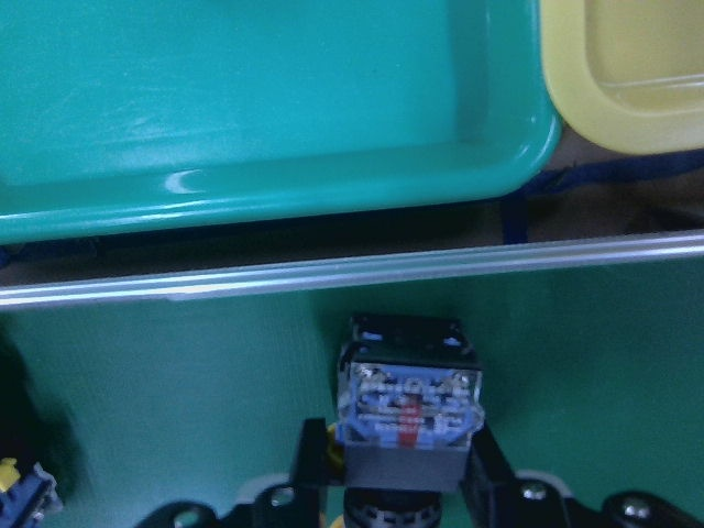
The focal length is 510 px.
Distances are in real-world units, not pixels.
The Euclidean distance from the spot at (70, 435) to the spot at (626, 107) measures 214 millimeters.
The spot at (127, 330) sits 156 millimeters from the camera.
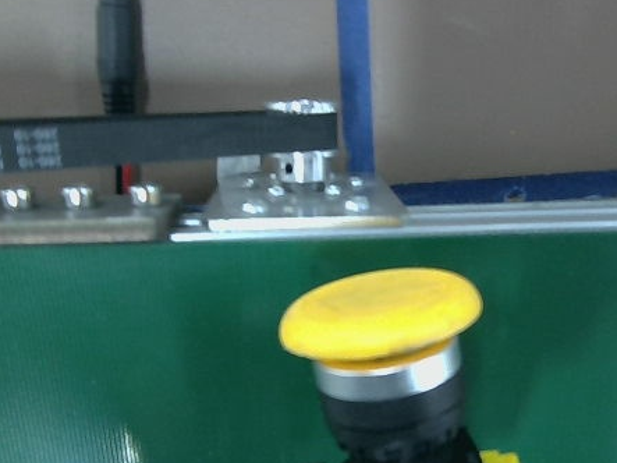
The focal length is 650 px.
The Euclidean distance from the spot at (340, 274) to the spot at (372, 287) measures 15 millimeters.
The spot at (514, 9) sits 208 millimeters from the camera.
